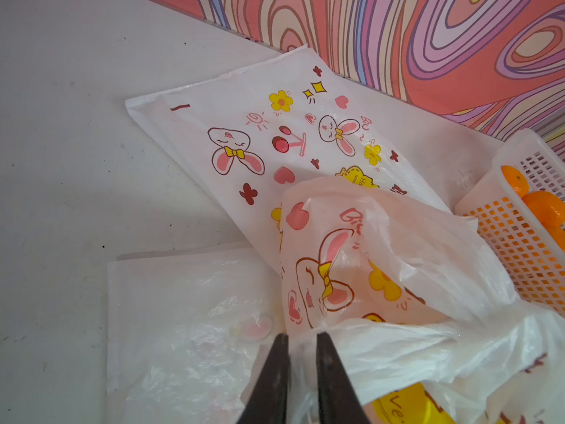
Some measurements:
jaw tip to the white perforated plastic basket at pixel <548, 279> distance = 43.6 cm
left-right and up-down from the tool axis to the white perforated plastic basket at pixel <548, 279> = right by 35.5 cm, then down by 14.9 cm
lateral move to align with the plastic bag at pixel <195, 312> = left by 9.3 cm
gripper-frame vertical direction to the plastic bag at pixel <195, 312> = down
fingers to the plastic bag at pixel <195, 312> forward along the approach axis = 9.1 cm
